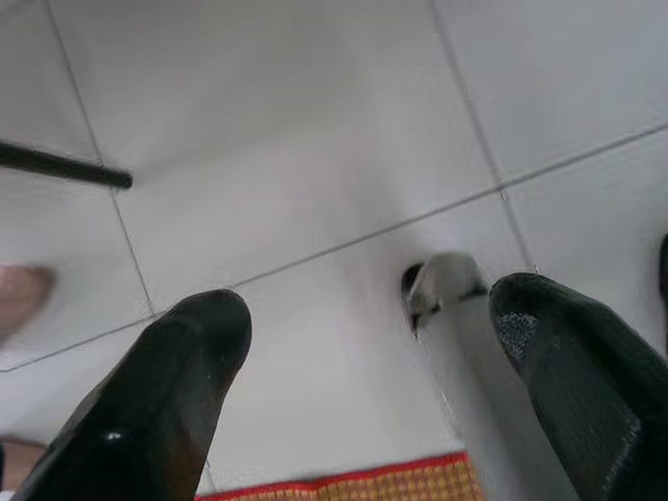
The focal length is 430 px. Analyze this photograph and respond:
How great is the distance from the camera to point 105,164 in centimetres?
67.3

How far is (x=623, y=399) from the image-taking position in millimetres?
61

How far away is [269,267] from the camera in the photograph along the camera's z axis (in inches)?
24.37

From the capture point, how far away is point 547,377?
0.261 feet

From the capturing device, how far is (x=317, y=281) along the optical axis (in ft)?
1.993

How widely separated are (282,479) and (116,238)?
44.5 centimetres

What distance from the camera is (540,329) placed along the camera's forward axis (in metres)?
0.081

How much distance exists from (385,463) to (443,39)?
595 millimetres

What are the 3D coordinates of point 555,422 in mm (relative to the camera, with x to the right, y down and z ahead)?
(40, 32, 78)

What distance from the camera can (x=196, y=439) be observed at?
2.85 inches

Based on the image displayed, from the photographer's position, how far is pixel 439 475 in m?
0.571

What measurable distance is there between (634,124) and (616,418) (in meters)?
0.637

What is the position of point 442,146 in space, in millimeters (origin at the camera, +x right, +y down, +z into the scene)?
(144, -142, 587)

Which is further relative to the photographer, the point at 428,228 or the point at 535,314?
the point at 428,228

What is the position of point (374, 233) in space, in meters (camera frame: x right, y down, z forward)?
(0.051, -0.022, 0.602)

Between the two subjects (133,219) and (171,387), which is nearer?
(171,387)

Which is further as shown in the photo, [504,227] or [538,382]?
[504,227]

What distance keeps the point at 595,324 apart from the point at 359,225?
534 millimetres

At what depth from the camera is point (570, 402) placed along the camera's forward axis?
73 millimetres

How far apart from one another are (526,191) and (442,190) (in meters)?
0.113

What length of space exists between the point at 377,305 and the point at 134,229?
393 mm
